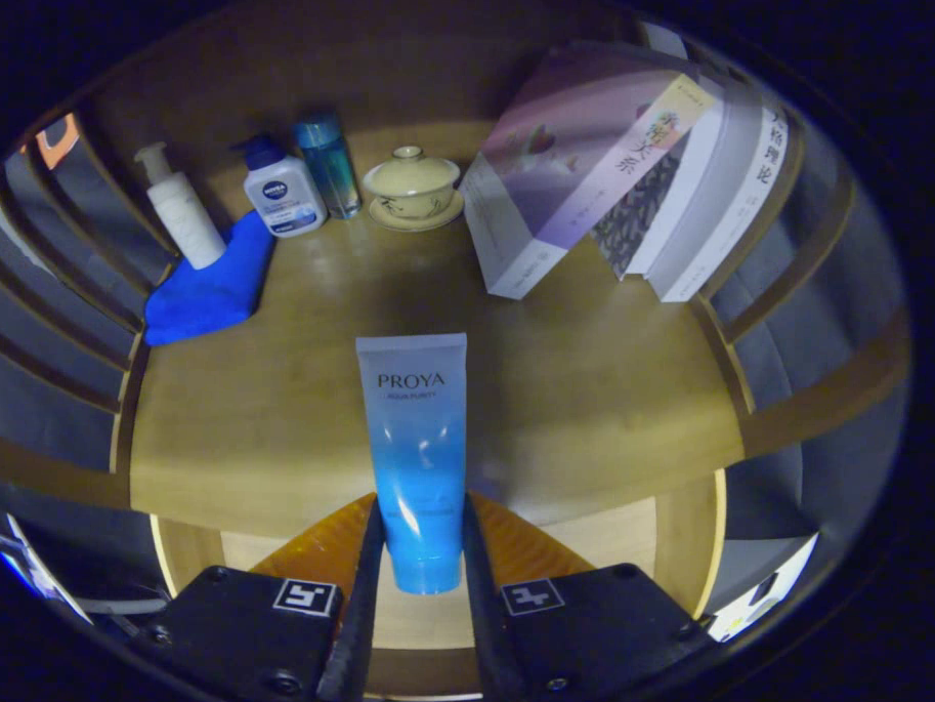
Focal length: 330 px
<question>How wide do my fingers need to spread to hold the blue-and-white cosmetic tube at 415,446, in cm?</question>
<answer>Approx. 3.3cm.</answer>
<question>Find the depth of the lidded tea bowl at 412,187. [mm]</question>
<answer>Approx. 229mm.</answer>
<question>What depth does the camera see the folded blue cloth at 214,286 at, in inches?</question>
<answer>Approx. 9.9in.</answer>
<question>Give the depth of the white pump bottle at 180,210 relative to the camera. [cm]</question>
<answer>Approx. 21.5cm.</answer>
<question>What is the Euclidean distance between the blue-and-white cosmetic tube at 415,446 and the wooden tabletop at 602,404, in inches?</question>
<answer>Approx. 6.0in.</answer>
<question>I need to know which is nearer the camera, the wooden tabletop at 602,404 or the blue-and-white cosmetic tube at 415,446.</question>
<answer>The blue-and-white cosmetic tube.</answer>
